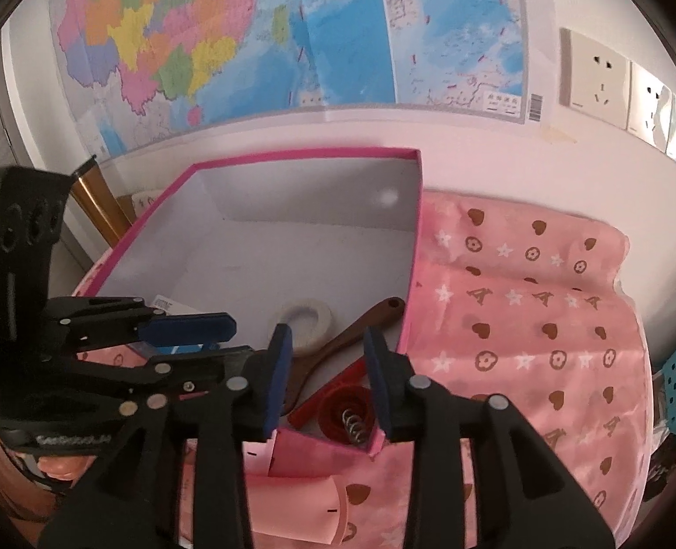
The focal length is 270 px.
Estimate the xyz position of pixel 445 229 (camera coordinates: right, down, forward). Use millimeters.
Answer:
(119, -49, 277)

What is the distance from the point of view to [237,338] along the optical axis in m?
0.25

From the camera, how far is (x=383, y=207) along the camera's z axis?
0.29 metres

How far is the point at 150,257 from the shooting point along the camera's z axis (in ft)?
0.87

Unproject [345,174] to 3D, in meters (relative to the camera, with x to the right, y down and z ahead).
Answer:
(0.008, -0.104, 0.267)

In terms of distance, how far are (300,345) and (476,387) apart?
0.15 m

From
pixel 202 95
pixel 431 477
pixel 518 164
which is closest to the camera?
pixel 431 477

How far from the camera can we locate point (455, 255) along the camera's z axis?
28.4 cm

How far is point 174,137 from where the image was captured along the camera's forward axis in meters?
0.33

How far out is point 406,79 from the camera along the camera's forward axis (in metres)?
0.20

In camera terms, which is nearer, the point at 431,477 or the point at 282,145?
the point at 431,477

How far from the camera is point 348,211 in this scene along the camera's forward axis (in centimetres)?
30.7

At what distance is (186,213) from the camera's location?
313 millimetres

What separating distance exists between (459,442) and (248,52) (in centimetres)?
35.1

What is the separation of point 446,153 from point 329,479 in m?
0.31

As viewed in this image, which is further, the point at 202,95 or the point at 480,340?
the point at 202,95

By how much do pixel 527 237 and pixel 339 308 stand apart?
22.3cm

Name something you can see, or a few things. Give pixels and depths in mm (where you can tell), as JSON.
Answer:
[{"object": "box", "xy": [294, 165], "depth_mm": 275}, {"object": "gold cylinder", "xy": [97, 200]}, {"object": "pink patterned cloth", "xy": [535, 323], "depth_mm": 210}]
